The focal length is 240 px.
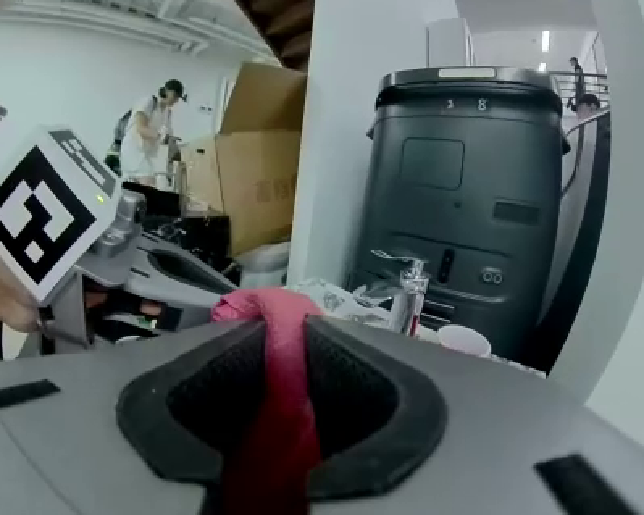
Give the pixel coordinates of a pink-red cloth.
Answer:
(271,430)

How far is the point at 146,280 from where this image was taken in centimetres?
12.6

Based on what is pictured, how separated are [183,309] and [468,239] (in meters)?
0.62

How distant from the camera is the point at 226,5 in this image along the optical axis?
1.48 meters

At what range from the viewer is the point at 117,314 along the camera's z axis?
0.12 meters

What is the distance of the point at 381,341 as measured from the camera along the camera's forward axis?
9.1 centimetres

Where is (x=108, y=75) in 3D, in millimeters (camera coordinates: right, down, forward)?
(-2558, -2064, 1696)

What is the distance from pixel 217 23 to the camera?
1.77 meters

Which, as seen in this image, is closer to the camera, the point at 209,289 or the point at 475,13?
the point at 209,289

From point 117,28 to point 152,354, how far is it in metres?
3.77

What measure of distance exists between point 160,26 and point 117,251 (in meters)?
3.44

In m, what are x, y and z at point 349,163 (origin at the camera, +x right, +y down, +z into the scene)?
(0.112, -0.354, 0.889)

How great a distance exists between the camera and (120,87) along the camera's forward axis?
73.24 inches

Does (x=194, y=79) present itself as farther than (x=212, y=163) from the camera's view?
Yes

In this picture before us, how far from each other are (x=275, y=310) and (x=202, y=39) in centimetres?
350.5

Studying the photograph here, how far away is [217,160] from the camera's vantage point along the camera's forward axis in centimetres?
73.9

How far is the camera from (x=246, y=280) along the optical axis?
3.846 ft

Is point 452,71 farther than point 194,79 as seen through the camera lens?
No
